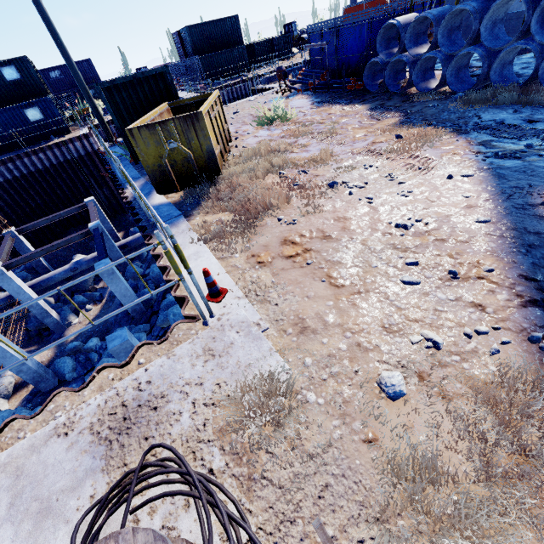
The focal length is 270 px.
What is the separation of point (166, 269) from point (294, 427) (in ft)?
11.4

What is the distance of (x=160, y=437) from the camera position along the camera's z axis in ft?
8.36

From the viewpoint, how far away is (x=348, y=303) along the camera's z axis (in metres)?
3.30

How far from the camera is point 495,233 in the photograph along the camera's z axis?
12.3ft

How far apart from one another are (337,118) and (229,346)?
32.8ft

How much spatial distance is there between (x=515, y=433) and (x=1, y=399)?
19.1 m

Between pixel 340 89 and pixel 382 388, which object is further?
pixel 340 89

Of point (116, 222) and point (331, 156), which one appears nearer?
point (331, 156)

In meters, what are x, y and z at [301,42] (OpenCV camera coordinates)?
(3.93, -30.80, 36.44)

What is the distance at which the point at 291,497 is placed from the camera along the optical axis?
2020 millimetres

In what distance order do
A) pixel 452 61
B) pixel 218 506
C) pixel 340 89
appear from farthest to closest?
pixel 340 89, pixel 452 61, pixel 218 506

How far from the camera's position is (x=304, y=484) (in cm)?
205

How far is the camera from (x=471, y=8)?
26.2 ft

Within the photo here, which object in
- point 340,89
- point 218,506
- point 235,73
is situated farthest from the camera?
point 235,73

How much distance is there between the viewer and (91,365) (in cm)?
1318

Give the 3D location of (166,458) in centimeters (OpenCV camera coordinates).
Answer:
(-90, 159, 231)

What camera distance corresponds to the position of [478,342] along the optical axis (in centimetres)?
264

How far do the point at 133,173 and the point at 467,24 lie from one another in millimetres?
15373

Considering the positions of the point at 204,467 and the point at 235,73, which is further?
the point at 235,73

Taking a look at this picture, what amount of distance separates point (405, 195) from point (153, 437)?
17.1 feet

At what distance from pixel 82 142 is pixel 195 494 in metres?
25.8

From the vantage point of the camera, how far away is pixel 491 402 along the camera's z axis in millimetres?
2162

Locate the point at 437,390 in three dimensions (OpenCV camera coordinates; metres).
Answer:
(1.42, 1.02, 2.34)
